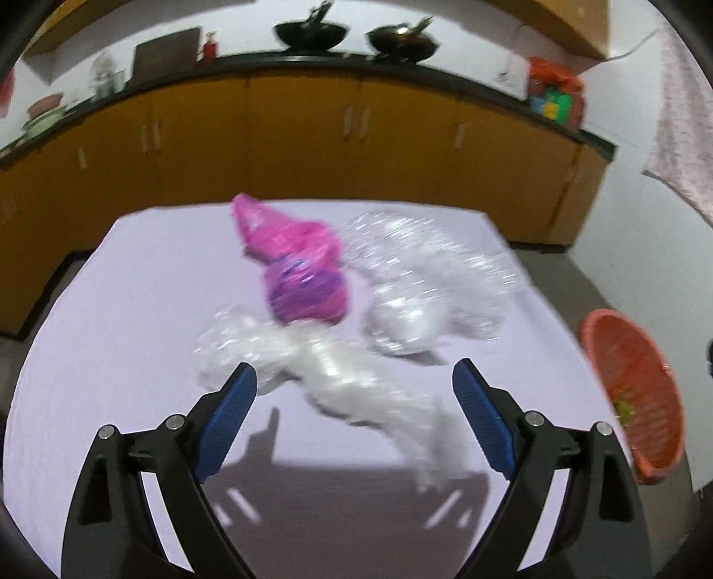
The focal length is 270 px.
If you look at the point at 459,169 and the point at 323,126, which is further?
the point at 459,169

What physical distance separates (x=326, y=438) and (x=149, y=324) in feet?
0.588

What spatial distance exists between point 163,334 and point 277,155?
86.7 cm

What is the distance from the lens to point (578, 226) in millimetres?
1285

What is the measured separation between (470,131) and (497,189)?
0.325 meters

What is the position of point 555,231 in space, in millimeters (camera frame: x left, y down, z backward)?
(-1194, -347, -1290)

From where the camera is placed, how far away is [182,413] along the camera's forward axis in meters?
0.144

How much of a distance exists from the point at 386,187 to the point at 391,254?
0.874m

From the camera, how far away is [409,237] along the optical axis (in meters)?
0.244

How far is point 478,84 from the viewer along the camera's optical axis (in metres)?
1.171

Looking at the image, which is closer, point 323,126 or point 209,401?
point 209,401

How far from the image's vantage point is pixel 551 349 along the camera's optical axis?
0.699 feet

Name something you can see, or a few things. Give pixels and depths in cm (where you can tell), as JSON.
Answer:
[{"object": "crumpled clear plastic bag", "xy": [427, 276]}, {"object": "knotted pink plastic bag", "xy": [299, 267], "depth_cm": 18.6}, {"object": "twisted white-clear plastic sheet", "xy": [338, 382]}, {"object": "bench", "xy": [133, 312], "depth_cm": 19.6}]

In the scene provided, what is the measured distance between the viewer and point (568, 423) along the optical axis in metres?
0.158

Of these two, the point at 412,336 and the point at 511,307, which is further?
the point at 511,307

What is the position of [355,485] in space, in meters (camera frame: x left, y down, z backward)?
(0.000, 0.114, -0.131)

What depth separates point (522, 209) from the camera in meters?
1.171

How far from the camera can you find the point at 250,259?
0.887 feet
